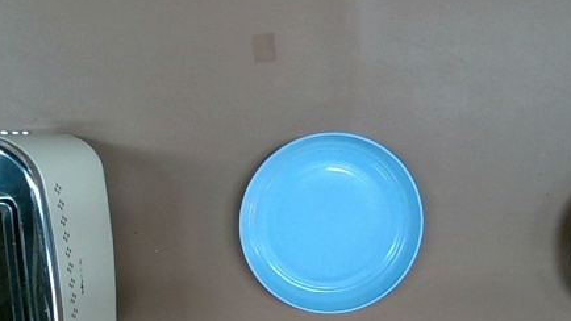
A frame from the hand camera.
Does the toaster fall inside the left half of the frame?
yes
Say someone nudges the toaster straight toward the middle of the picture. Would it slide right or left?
right
